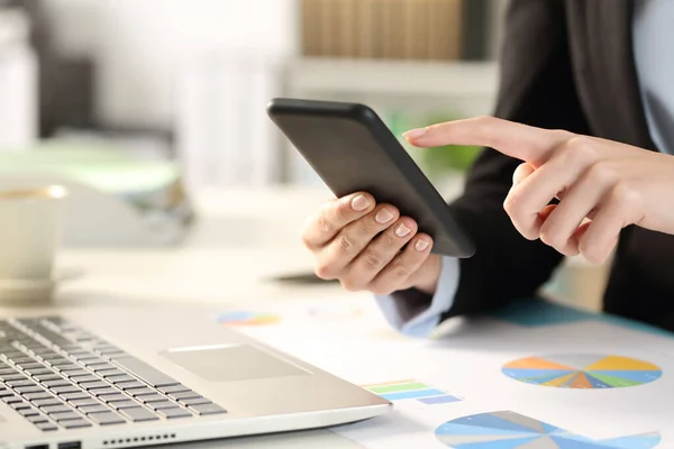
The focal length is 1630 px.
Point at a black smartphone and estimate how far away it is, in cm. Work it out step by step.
Location: (369, 163)
Endpoints: (272, 100), (474, 246)
Apparent size = √((474 - 272)² + (246 - 100)²) = 249 px
Real size ≈ 14.0 cm
Depth = focal length · real size / apparent size = 1630 · 14.0 / 249 = 91.6 cm
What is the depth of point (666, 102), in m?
1.146
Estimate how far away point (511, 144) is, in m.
0.906
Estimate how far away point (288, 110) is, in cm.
90.5
